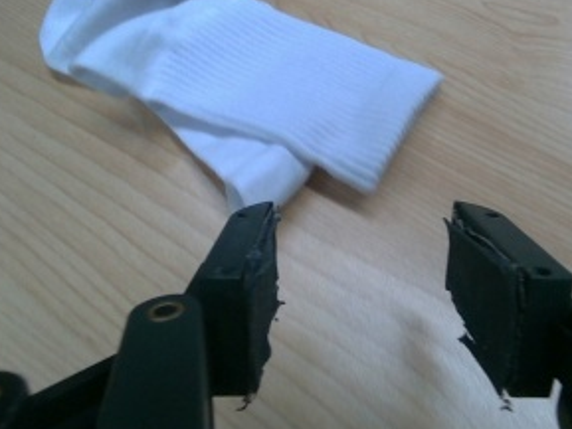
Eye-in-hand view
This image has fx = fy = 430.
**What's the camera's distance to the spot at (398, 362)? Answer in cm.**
From the lens, the spot at (398, 362) is about 13.7 centimeters away.

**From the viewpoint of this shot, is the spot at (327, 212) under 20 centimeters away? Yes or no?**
yes

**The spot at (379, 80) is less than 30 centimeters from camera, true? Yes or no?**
yes

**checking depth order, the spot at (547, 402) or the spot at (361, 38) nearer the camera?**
Looking at the spot at (547, 402) and the spot at (361, 38), the camera sits closer to the spot at (547, 402).

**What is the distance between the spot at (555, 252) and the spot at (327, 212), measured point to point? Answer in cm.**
The distance of the spot at (555, 252) from the spot at (327, 212) is about 8.3 centimeters.

